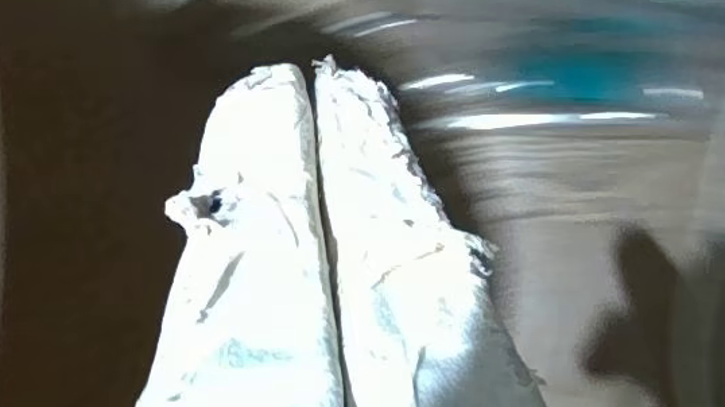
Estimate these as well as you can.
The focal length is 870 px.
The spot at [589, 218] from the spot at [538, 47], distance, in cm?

15 cm

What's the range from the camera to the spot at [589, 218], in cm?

71 cm

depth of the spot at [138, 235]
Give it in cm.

23 cm

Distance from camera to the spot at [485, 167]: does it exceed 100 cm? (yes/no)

no

